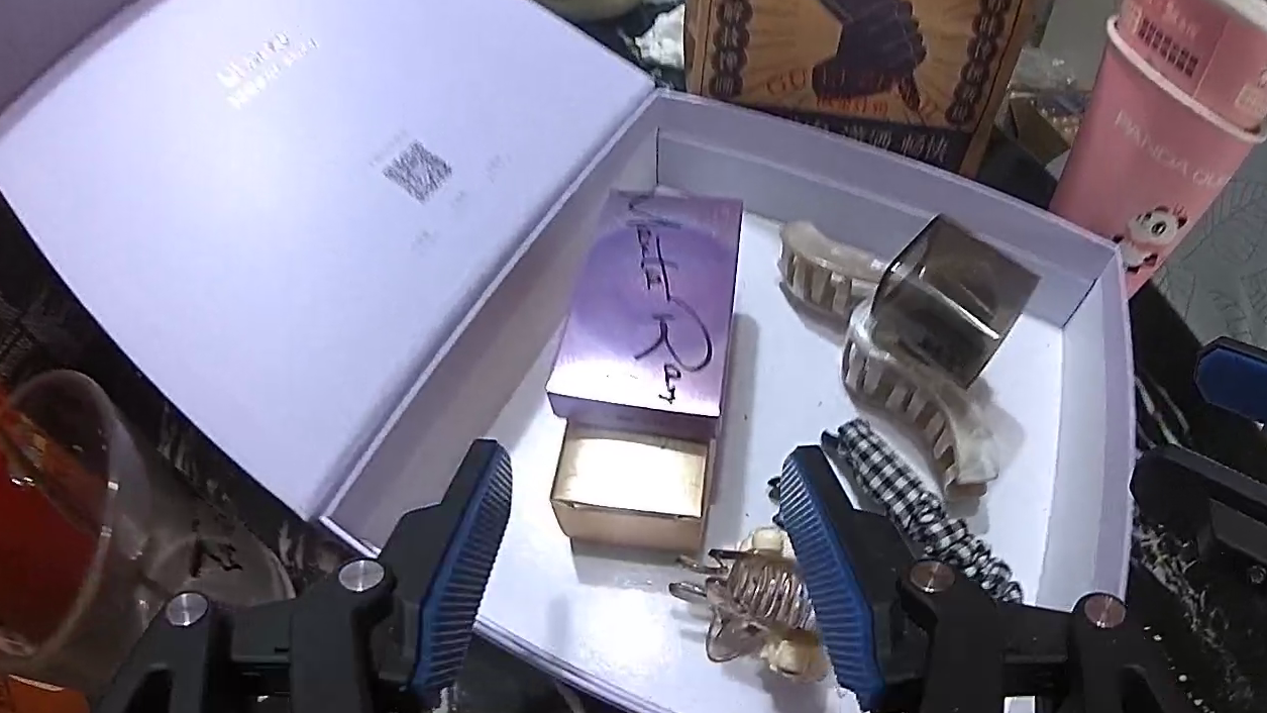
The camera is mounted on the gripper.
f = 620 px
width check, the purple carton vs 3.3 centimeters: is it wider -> Yes.
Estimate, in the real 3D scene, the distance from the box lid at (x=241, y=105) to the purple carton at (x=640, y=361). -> Roughly 16.9 centimeters.
